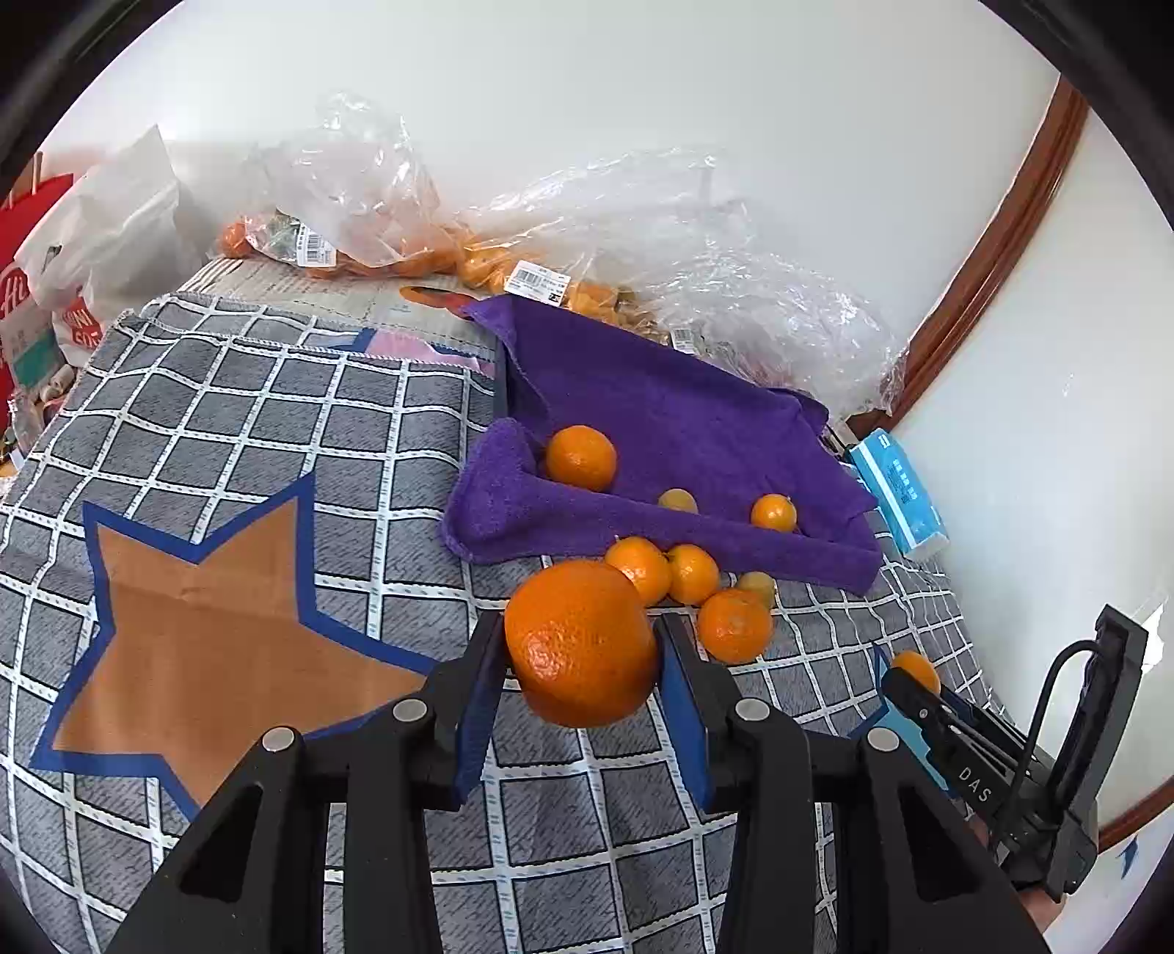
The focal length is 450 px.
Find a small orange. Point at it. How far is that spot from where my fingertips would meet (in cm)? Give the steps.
Where the fingertips would meet: pixel (578, 627), depth: about 13.1 cm
Small orange: pixel (580, 455), depth: about 23.7 cm
Forward = object depth - fingertip depth = 23.7 - 13.1 = 10.6 cm
Right of the fingertips: about 0.1 cm
Down from the fingertips: about -6.3 cm
Distance = sqrt(forward^2 + right^2 + down^2) = sqrt(10.6^2 + 0.1^2 + (-6.3)^2) = 12.3 cm
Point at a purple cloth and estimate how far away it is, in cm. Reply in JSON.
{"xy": [682, 422], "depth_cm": 36.7}
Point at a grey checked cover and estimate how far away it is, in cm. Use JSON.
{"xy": [202, 405], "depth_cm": 18.0}
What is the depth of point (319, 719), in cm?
12.7
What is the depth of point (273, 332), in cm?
23.2
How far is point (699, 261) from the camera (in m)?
0.406
